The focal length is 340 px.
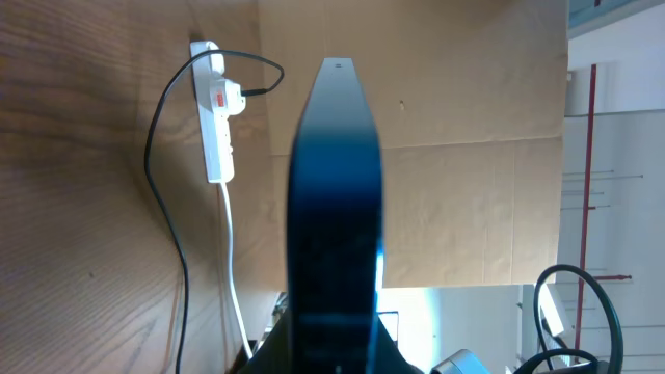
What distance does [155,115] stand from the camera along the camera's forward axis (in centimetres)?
38.1

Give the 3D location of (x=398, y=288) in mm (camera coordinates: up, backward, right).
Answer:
(-304, -1016, 191)

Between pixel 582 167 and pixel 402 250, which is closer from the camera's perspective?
pixel 402 250

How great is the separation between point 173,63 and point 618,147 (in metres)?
3.78

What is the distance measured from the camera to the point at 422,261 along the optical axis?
1.00 metres

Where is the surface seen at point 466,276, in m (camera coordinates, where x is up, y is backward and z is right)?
(-0.264, -0.994, 0.386)

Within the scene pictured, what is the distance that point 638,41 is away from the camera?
2.30 metres

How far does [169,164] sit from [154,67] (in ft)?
0.38

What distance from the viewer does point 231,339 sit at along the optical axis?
58.5 centimetres

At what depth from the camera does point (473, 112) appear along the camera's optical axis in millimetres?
901

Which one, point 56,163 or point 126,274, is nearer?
point 56,163

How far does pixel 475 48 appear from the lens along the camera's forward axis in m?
0.87

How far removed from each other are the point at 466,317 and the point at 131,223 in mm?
3485

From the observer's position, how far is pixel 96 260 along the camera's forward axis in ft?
0.93

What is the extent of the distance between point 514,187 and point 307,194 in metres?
1.01

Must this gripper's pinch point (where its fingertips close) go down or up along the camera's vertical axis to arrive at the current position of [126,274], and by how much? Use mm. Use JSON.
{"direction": "down", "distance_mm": 50}

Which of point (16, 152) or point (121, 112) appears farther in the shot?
point (121, 112)

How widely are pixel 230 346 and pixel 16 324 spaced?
0.41m

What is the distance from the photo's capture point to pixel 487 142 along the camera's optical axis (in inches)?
35.94

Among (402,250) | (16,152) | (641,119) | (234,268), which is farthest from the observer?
(641,119)

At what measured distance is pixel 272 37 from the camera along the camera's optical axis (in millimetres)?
907

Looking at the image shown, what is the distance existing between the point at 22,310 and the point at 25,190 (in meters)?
0.08

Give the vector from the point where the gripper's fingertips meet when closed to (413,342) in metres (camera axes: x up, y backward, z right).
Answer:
(-1.498, -3.229, 0.771)

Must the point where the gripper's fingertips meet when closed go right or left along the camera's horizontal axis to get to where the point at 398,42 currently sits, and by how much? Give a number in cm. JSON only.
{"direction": "right", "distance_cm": 16.7}

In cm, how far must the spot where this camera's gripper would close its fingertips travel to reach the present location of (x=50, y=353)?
25.9

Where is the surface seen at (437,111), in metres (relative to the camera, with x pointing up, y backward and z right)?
(0.204, -0.909, 0.277)

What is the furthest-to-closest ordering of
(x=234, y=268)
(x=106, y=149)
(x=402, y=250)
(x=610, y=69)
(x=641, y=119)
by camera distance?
(x=641, y=119)
(x=610, y=69)
(x=402, y=250)
(x=234, y=268)
(x=106, y=149)
